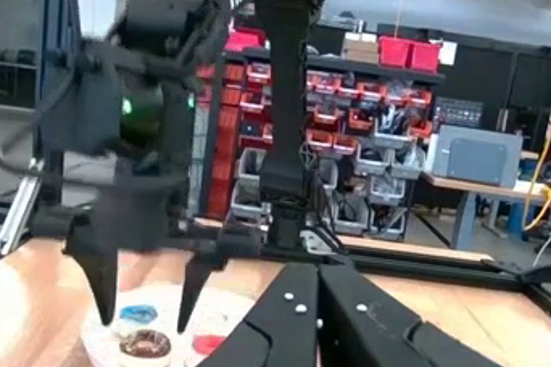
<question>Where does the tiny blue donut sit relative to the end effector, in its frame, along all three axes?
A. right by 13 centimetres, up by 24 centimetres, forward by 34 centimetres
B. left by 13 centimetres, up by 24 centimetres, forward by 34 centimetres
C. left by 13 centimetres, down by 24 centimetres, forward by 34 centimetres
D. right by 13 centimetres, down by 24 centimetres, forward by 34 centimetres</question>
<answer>C.</answer>
